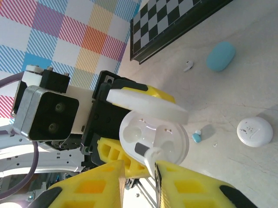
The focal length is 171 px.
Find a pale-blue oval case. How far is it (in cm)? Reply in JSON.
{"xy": [220, 55], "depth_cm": 33.6}
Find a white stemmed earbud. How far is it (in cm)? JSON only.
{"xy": [151, 157], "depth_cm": 12.2}
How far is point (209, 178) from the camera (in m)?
0.068
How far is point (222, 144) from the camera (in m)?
0.325
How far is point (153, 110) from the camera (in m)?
0.097
